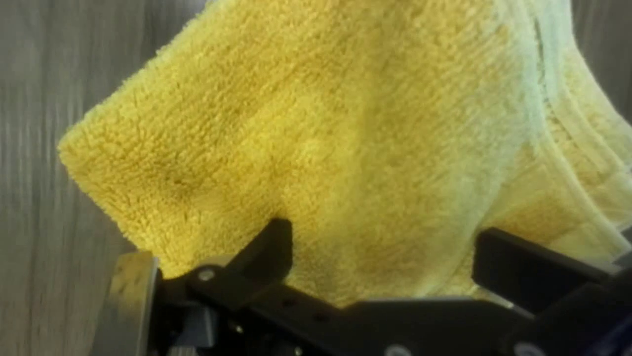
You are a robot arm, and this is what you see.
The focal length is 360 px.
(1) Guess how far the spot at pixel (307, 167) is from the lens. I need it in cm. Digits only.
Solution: 13.8
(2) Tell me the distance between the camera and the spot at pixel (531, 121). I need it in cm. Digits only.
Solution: 12.8
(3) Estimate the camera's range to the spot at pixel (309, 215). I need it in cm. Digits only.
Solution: 14.2
